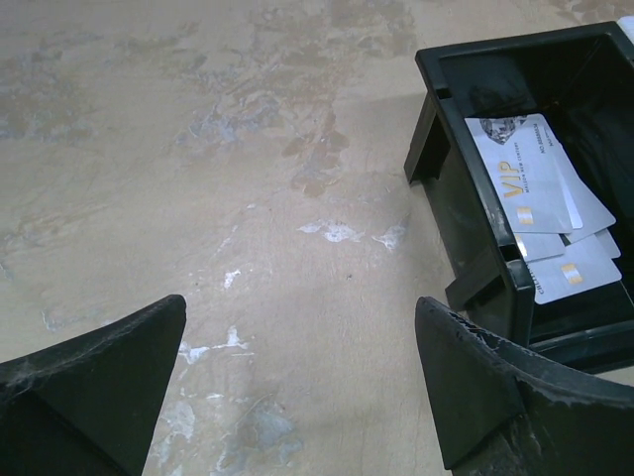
Operator: Align with the thin card at pixel (584, 268): left or right? Format: JSON
Robot: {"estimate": "right"}
Operator: With respect to the gripper, is the black bin at pixel (571, 76) located on the left or on the right? Format: JSON
Robot: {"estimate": "right"}
